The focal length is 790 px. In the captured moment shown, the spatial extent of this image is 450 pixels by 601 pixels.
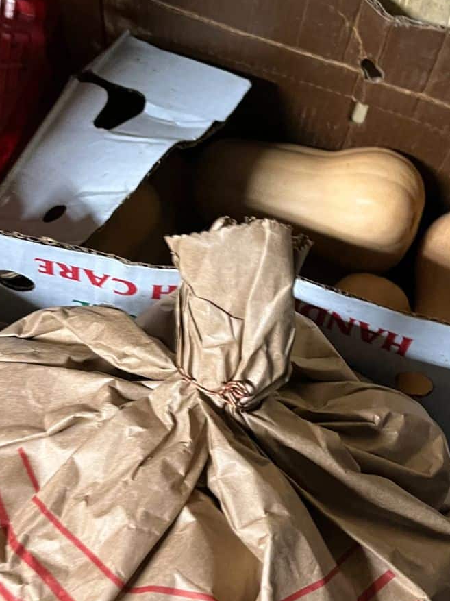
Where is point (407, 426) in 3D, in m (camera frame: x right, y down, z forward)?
(0.16, 0.11, 0.71)

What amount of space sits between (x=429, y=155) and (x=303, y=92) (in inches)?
7.3

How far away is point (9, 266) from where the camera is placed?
815mm

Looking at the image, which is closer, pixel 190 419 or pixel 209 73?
pixel 190 419

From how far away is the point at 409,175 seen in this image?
982 millimetres

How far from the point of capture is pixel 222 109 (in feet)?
3.08

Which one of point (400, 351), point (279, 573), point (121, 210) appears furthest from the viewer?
point (121, 210)

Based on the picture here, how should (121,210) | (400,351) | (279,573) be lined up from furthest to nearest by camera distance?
(121,210), (400,351), (279,573)

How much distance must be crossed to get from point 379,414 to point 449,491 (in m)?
0.11

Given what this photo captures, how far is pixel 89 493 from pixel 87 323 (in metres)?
0.16

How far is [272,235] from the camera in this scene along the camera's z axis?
588 millimetres

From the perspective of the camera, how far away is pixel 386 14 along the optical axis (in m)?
0.86

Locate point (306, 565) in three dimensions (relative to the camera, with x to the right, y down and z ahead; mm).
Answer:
(59, 189, 586)

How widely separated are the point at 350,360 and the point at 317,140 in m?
0.37

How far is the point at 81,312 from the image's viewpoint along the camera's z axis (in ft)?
2.38

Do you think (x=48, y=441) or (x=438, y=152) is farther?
(x=438, y=152)

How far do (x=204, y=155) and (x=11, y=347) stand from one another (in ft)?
1.45

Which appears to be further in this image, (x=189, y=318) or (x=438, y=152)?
(x=438, y=152)

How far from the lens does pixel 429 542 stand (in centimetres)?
67

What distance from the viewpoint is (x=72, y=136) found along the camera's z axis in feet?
2.98

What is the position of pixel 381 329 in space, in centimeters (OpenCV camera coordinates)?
(15, 3, 77)

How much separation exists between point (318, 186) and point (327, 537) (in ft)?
1.63

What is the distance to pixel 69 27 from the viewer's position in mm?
1098
